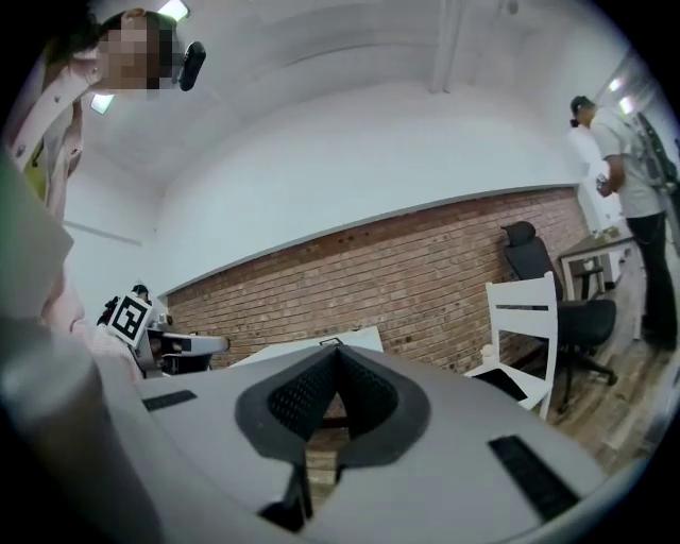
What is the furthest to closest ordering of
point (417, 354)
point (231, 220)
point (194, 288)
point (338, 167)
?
1. point (194, 288)
2. point (231, 220)
3. point (338, 167)
4. point (417, 354)

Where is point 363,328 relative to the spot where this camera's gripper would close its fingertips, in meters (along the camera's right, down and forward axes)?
(0.157, 0.339, 0.885)

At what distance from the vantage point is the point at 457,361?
86.5 cm

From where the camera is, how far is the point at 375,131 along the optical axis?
41.75 inches

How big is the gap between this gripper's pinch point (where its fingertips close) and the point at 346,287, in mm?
974

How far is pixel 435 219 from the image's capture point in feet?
3.385

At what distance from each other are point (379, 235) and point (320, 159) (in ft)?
2.456

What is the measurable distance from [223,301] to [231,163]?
1.390 metres

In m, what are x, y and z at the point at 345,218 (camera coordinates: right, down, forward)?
(0.033, -0.322, 1.005)

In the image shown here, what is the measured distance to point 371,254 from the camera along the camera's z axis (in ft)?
3.543

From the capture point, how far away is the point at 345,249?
1116 mm

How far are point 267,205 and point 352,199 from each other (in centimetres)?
65.1

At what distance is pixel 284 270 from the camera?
117.3 cm

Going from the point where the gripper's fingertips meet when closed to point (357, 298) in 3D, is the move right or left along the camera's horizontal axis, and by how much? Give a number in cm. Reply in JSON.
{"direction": "right", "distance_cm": 11.9}

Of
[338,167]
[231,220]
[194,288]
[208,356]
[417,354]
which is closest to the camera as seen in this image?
[208,356]

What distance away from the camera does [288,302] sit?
1.130 m

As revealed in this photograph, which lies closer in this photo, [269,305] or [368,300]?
[368,300]

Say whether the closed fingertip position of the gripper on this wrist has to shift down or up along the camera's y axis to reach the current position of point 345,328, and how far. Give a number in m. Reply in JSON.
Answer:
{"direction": "down", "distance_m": 0.355}

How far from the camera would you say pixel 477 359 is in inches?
32.90

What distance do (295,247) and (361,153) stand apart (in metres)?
0.872

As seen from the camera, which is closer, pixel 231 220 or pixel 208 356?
pixel 208 356

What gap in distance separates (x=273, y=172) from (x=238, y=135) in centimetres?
99.2

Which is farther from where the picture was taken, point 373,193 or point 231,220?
point 231,220

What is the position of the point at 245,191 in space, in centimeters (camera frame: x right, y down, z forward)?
(-81.5, -65.9, 118.6)

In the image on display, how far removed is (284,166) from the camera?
1151 mm

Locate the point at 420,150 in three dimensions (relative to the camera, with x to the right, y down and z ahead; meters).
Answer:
(0.602, -0.893, 0.977)

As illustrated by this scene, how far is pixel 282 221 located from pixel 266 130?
3.881 ft
